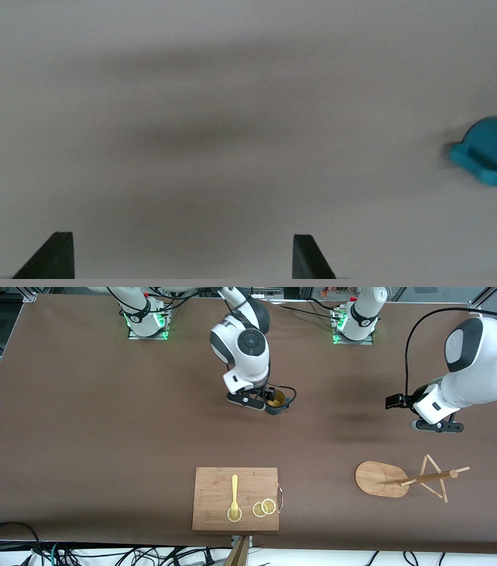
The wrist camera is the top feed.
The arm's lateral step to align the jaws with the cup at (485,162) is 33 cm to the right.
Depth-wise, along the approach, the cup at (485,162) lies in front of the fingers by 25 cm.
